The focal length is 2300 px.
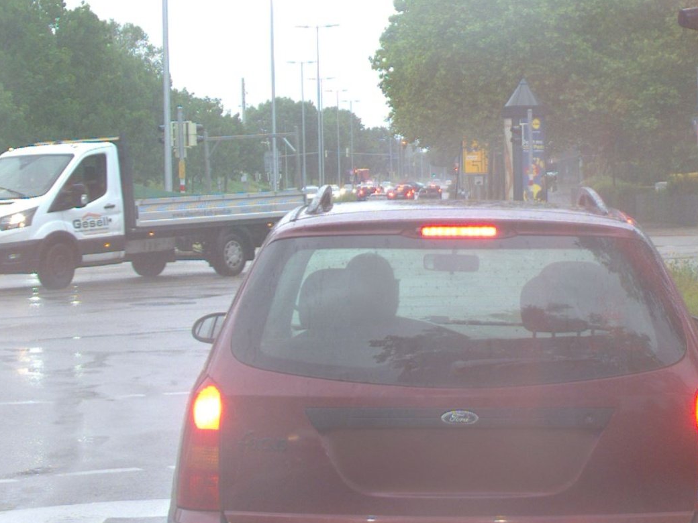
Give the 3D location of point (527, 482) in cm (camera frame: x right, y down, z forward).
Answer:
(47, 58, 609)

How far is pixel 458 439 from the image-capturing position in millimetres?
6031

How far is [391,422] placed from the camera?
241 inches

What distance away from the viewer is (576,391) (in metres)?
6.13

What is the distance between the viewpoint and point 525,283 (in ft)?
20.1

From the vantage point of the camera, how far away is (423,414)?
6111 mm

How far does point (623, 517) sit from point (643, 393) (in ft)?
1.09

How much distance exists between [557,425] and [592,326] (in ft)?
0.95

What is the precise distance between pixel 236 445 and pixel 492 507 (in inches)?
32.5

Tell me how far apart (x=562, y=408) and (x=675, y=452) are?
0.32 metres

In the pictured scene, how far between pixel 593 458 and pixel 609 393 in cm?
18

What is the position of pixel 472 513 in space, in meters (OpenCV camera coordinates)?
(0.33, 0.66, 6.07)

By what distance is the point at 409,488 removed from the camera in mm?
6146

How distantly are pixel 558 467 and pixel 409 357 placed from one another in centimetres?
49

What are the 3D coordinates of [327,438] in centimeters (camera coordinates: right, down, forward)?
(-6, 47, 612)

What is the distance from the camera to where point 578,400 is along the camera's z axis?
6129 mm

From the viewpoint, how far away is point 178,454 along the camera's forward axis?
6116mm

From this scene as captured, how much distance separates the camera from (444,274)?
6.11 meters
